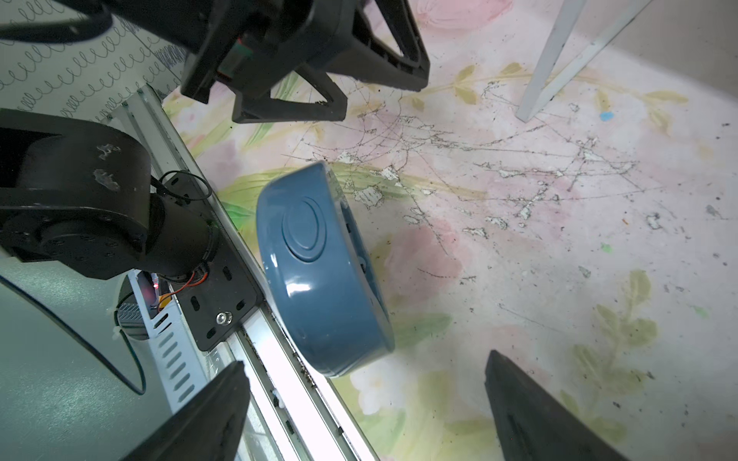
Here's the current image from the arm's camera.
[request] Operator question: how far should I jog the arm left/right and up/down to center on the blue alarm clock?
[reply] Left by 2.1 cm and up by 2.1 cm.
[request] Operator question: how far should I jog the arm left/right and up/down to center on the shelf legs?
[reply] Right by 13.0 cm and up by 10.4 cm.
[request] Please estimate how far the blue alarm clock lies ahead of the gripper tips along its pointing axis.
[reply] 2.9 cm.
